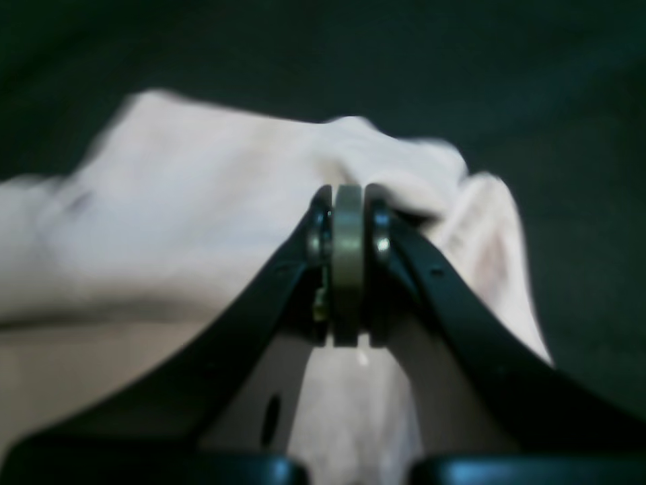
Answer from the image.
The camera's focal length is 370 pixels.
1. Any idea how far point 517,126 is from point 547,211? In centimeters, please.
4.9
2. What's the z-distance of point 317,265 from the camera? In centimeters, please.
9.2
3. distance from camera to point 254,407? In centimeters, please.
6.2
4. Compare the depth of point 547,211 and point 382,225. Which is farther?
point 547,211
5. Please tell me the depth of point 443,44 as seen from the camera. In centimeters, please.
20.0
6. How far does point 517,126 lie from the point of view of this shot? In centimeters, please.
19.3
